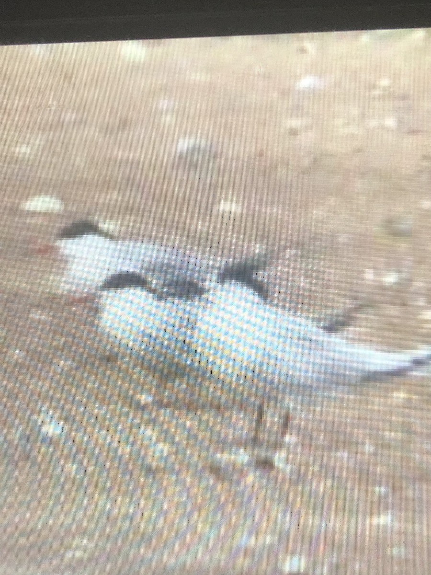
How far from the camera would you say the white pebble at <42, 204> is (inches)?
The white pebble at <42, 204> appears at a camera distance of 41.1 inches.
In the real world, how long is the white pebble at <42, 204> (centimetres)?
At full length, the white pebble at <42, 204> measures close to 4.8 centimetres.
